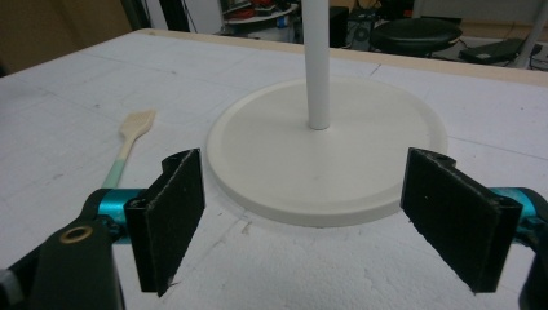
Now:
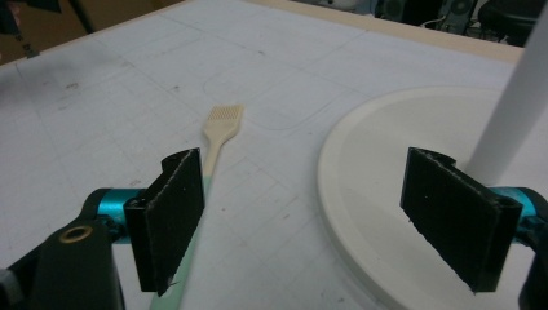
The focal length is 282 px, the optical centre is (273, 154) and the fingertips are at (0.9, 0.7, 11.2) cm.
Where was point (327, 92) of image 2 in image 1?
[224, 93]
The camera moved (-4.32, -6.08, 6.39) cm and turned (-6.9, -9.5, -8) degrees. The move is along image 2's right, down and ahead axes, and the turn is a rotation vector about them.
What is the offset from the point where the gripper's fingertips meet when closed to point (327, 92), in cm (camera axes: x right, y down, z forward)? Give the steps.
Same point in image 1: (224, 93)
Lens distortion: small
Corrected for the turn = (224, 93) rotated by (6.9, 9.5, 8) degrees = (282, 54)
Shift in x = 282 - 327 = -45 px
Pixels from centre = 282 - 273 = 9 px
Depth = (focal length * move right - pixels from centre * move ahead) / shift = (282 * (-4.32) - 9 * 6.39) / (-45) = (-1218.24 - 57.51) / (-45) = -1275.75 / (-45) = 28.4 cm
Right of the camera = (x - centre x) * depth / focal length = (327 - 273) * 28.4 / 282 = 5.4 cm
Down from the camera = (y - centre y) * depth / focal length = (92 - 154) * 28.4 / 282 = -6.2 cm
From the fingertips = (right, down, depth) - fingertips = (5.4, -6.2, 28.4) - (0.9, 0.7, 11.2) = (4.5, -6.9, 17.2) cm
Is that point where the fingertips would close? no
